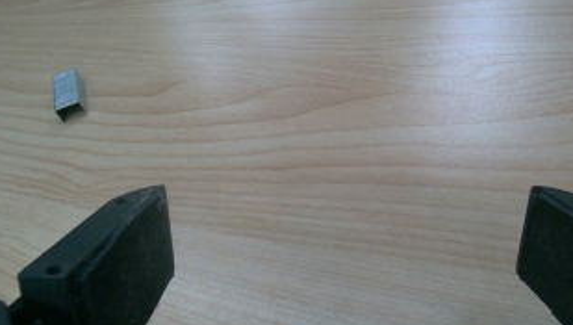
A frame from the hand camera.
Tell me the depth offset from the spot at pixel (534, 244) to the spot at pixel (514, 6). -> 5.1 in
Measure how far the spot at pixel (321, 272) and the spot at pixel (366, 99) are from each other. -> 3.5 in
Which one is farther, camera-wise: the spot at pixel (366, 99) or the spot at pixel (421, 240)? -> the spot at pixel (366, 99)
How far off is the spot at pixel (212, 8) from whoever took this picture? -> 10.9 in
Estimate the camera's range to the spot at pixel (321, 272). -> 5.0 in
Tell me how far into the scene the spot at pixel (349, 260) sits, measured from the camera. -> 5.0 in
